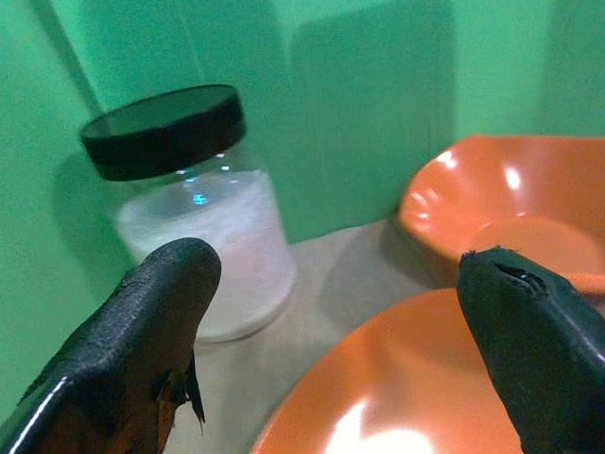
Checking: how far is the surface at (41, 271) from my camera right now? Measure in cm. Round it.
20 centimeters

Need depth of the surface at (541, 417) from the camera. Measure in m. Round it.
0.07 meters

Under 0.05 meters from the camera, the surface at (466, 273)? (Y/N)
N

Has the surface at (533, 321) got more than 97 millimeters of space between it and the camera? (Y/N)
N

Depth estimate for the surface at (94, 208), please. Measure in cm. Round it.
25 centimeters

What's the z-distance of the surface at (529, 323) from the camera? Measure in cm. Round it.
7 centimeters

